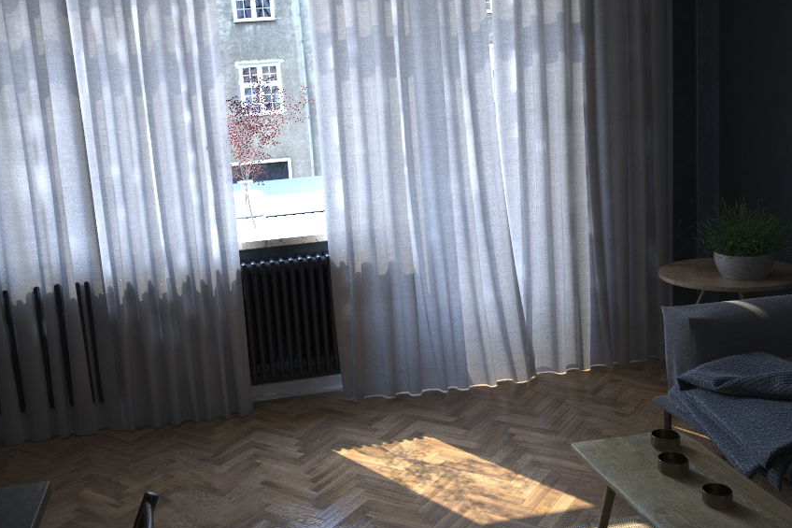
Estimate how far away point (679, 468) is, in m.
2.010
